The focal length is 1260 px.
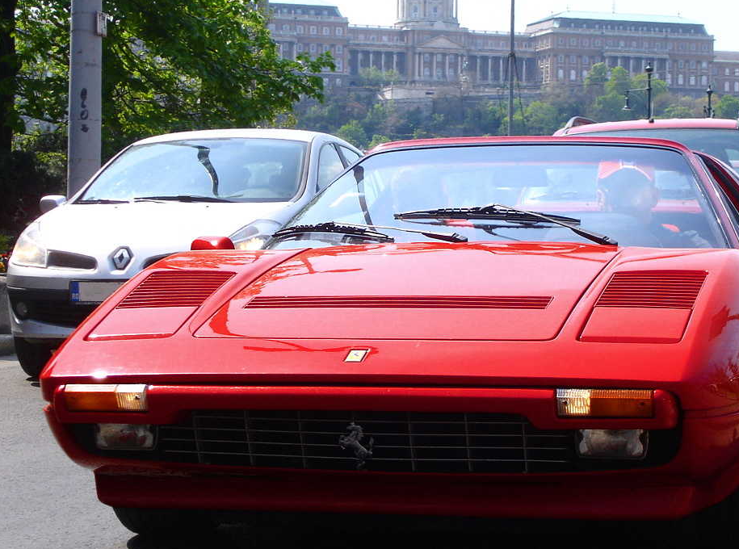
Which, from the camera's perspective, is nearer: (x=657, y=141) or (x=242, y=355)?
(x=242, y=355)

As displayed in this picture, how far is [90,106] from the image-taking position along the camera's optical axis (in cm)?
1181

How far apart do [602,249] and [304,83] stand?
2011 centimetres

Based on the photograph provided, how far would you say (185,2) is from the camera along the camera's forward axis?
19983mm

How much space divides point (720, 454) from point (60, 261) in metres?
5.41

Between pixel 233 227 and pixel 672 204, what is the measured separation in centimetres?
413

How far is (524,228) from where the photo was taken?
3879 mm

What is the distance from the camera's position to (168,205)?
823 cm

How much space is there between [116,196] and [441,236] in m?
5.26

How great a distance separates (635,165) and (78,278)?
4180 mm

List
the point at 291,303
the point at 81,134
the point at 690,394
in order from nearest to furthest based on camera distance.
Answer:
1. the point at 690,394
2. the point at 291,303
3. the point at 81,134

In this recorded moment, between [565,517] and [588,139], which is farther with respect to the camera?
[588,139]

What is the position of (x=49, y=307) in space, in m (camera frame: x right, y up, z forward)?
(-1.90, -0.19, 7.53)

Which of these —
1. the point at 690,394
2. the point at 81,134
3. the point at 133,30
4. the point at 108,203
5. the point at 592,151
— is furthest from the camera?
the point at 133,30

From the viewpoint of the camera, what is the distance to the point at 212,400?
300 cm

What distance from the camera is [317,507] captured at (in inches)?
120

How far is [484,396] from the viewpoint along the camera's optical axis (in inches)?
112

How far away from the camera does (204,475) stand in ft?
10.3

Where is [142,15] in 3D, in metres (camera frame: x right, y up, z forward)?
(-3.54, 4.04, 19.78)

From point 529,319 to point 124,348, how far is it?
1029mm

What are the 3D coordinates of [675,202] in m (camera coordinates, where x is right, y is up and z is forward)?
(0.98, 0.23, 4.01)

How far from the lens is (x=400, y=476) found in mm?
2986
